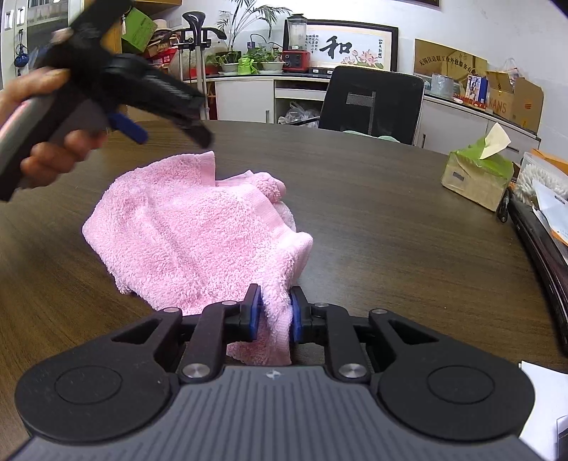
Q1. What depth does the camera see point [474, 92] at?
A1. I'd say 104 centimetres.

Q2. Given point [288, 278] and point [323, 90], return the one farther from the camera.
A2. Point [323, 90] sits farther back.

Q3. Compare the depth of point [409, 221] and point [268, 231]; which is closer to the camera?
A3. Point [268, 231] is closer.

